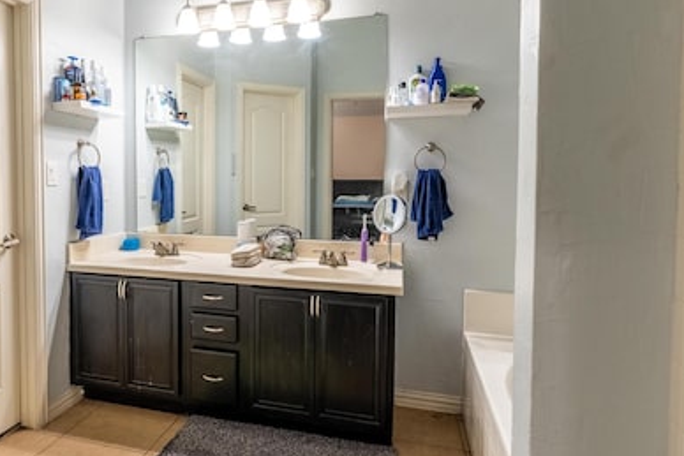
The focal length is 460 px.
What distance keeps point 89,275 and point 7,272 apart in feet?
1.31

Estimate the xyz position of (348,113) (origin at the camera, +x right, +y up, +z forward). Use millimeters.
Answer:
(16, 647, 2594)

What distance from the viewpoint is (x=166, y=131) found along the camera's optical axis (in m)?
2.73

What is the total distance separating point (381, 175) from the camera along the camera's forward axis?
8.53ft

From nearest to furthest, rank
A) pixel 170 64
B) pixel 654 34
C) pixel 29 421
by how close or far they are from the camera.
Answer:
pixel 654 34
pixel 29 421
pixel 170 64

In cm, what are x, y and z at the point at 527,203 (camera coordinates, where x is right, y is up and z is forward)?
(33, 5, 94)

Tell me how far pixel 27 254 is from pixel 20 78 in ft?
2.77

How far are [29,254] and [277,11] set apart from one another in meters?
1.85

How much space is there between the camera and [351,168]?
262 centimetres

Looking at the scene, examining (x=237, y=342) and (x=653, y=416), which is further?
(x=237, y=342)

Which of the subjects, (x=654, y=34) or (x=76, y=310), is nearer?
(x=654, y=34)

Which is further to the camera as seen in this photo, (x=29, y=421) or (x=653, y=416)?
(x=29, y=421)

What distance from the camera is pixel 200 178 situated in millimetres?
2762

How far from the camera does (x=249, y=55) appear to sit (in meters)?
2.64

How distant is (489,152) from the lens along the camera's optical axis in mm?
2516

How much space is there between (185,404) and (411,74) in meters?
2.07

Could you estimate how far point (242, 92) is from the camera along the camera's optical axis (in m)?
2.69

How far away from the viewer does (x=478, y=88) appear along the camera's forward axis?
97.3 inches

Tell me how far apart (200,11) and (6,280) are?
1.81 metres

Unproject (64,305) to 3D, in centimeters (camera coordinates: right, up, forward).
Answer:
(-148, -41, 229)

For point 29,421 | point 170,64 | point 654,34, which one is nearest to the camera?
point 654,34

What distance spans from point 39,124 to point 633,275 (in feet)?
7.44

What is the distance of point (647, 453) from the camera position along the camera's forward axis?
0.91 metres
